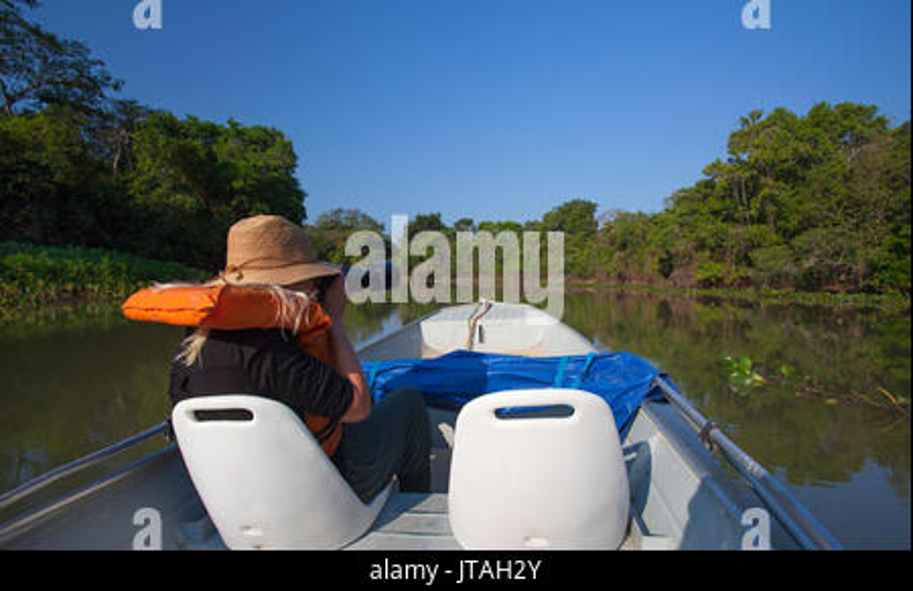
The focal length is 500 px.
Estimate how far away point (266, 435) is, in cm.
113.4
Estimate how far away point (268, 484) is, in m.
1.178
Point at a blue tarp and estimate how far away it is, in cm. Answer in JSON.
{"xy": [520, 376], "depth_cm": 230.4}
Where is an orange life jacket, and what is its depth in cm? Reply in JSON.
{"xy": [238, 319], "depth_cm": 108.6}
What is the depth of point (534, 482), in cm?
117.7
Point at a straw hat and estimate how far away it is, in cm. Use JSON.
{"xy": [270, 252], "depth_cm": 132.9}
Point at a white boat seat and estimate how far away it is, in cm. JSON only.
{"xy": [268, 478], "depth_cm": 117.3}
